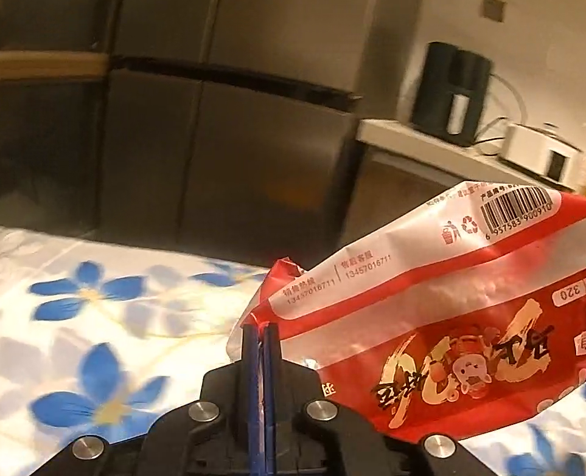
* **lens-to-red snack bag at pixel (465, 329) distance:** 12.8 cm
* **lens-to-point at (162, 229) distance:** 98.9 cm
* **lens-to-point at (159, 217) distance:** 98.0 cm
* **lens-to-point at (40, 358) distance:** 19.9 cm
